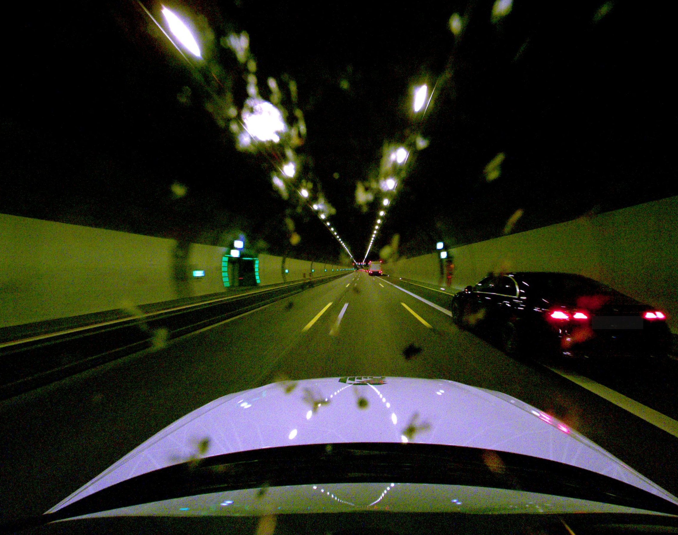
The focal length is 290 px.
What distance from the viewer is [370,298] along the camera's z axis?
49.1 feet

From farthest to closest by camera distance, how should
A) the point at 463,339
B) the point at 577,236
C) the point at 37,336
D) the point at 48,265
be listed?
1. the point at 48,265
2. the point at 577,236
3. the point at 37,336
4. the point at 463,339

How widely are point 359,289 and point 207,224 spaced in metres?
11.3

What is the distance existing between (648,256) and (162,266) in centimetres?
1818

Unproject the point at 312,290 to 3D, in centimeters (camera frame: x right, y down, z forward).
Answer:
(-186, 170, 2145)

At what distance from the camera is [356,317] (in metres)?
9.15

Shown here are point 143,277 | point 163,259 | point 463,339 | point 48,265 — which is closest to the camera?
point 463,339

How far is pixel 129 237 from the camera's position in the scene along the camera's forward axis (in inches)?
494

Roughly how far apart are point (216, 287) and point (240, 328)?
12.9m

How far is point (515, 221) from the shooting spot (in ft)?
38.6

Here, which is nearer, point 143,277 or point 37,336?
point 37,336

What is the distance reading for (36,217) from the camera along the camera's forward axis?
360 inches

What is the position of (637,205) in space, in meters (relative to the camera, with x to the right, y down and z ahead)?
(7.31, -1.50, 6.56)

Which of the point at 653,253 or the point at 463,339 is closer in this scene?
the point at 463,339

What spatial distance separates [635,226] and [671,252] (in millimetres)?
1022

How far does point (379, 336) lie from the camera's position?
649cm

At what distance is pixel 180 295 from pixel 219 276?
183 inches

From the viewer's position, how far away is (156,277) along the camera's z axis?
14.3 m

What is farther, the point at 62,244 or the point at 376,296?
the point at 376,296

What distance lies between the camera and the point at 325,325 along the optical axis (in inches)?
314

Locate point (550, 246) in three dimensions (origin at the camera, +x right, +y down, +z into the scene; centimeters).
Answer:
(784, -78, 1012)

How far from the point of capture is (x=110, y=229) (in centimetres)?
1163

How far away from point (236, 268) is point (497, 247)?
66.6 ft
